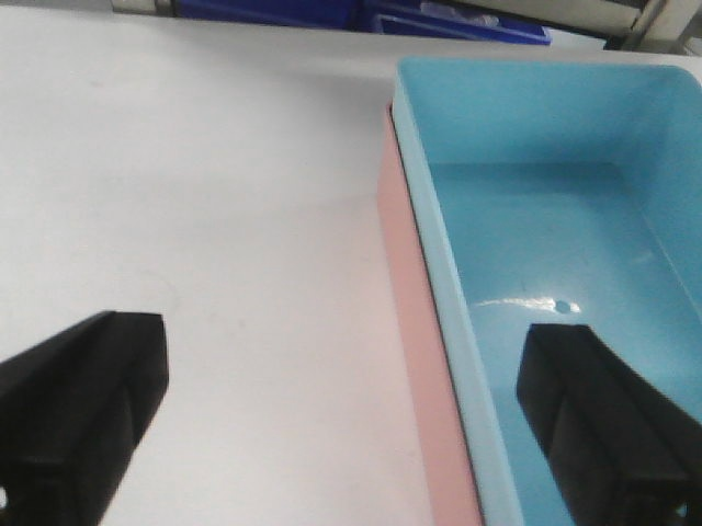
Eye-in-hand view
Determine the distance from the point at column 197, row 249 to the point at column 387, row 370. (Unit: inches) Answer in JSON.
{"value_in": 6.2}

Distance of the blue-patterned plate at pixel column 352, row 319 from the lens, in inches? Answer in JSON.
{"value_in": null}

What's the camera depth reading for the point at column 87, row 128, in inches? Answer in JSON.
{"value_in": 17.3}

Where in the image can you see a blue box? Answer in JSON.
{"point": [548, 219]}

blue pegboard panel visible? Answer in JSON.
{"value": false}

